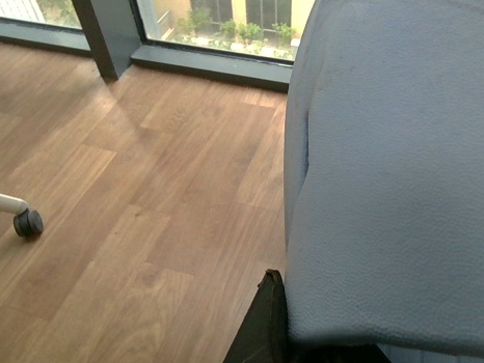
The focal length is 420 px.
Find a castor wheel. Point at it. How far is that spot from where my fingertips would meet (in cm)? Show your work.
Where the fingertips would meet: pixel (287, 282), depth ≈ 10.2 cm
Castor wheel: pixel (28, 225), depth ≈ 81.8 cm
Ahead = object depth - fingertip depth = 81.8 - 10.2 = 71.6 cm
Right of the fingertips ≈ -45.0 cm
Down from the fingertips ≈ 3.8 cm
Straight-line distance = √(ahead² + right² + down²) = √(71.6² + (-45.0)² + 3.8²) = 84.7 cm
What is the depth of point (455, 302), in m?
0.065
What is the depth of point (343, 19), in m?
0.114
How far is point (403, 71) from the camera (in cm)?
9.5
